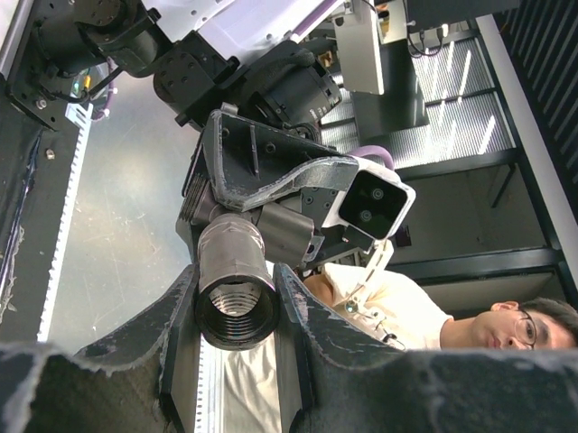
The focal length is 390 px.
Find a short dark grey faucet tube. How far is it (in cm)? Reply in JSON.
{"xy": [234, 271], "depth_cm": 11.5}
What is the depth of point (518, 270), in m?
3.493
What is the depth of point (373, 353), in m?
0.061
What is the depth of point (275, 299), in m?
0.111
